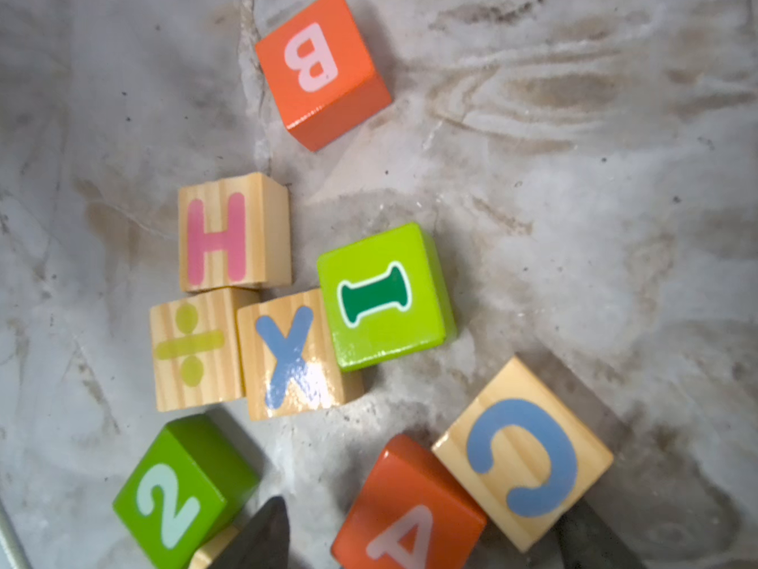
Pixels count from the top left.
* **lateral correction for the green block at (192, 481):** left
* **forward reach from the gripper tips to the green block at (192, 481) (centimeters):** 1.1
